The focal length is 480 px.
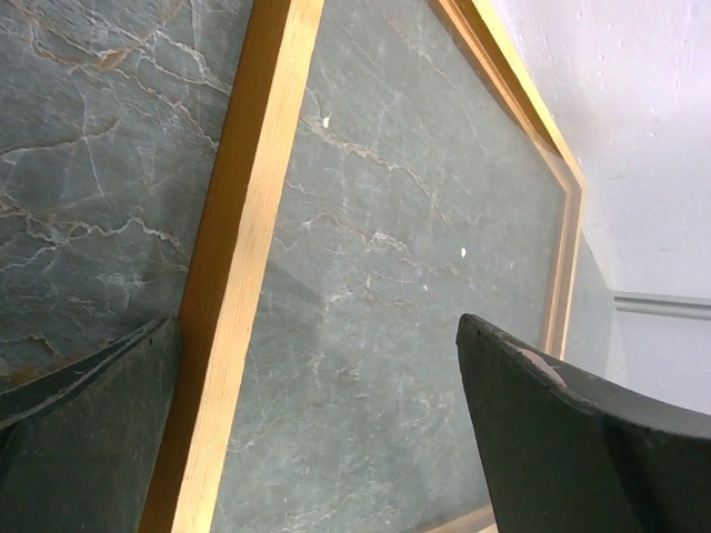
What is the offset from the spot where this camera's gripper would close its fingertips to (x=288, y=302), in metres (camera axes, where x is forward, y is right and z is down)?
(0.045, -0.015, -0.004)

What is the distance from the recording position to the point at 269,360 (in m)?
0.187

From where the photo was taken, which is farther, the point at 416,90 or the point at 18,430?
the point at 416,90

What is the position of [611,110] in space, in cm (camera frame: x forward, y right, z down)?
(43.8, 22.6, -13.8)

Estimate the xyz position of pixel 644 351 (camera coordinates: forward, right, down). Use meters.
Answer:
(0.850, 0.493, 0.146)

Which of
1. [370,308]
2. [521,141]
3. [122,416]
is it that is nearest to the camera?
[122,416]

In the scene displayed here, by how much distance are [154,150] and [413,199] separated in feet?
0.518

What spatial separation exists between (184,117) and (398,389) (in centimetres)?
18.5

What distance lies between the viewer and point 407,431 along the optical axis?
282 millimetres

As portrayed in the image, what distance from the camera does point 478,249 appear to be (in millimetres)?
349

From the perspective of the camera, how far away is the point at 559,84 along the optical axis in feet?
1.378

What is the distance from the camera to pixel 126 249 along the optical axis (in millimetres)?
137

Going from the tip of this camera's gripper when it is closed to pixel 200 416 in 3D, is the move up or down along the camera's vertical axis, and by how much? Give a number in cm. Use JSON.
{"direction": "down", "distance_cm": 2.5}

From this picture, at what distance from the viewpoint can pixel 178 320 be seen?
5.98 inches

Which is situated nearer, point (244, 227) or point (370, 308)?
point (244, 227)

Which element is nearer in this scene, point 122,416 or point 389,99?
point 122,416

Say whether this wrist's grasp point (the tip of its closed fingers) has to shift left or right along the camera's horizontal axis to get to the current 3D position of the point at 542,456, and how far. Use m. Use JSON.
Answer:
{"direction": "right", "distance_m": 0.048}

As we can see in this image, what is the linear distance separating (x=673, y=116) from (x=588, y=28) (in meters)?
0.132

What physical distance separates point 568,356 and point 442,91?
17.27 inches

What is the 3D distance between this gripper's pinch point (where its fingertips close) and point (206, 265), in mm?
40

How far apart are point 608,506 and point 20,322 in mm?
131

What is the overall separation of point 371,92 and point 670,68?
0.284m

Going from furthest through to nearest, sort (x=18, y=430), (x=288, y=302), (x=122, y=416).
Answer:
(x=288, y=302)
(x=122, y=416)
(x=18, y=430)

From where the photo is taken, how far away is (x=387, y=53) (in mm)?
239

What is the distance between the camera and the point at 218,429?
144 millimetres

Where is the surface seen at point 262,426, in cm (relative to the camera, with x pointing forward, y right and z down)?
(18.7, -3.7, 6.3)

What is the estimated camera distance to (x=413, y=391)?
0.935 ft
